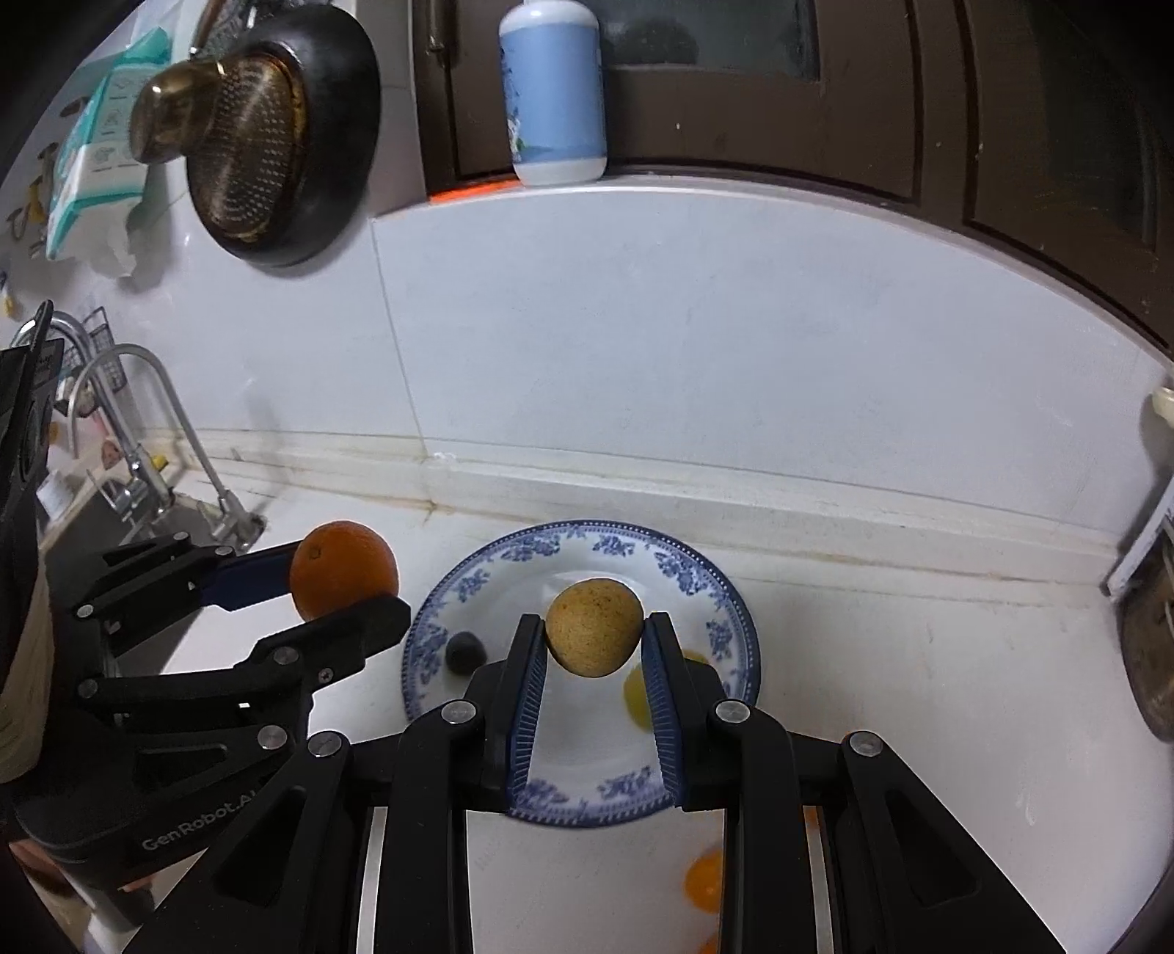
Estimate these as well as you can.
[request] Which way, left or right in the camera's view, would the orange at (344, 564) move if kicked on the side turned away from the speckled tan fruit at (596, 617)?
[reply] Right.
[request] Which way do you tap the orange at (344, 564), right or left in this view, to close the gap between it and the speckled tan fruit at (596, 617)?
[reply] Right.
